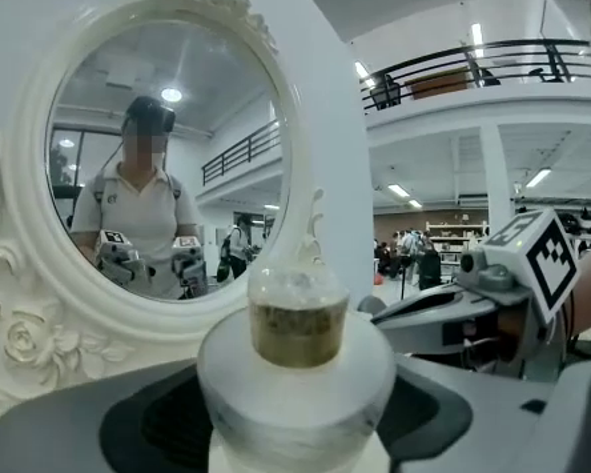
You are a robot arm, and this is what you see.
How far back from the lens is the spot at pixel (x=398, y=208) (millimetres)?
4500

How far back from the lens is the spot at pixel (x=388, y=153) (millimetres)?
2853

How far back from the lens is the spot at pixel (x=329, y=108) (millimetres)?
627

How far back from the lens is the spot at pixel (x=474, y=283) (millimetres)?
152

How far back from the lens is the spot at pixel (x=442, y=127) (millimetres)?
1937

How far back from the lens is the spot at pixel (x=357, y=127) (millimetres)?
831

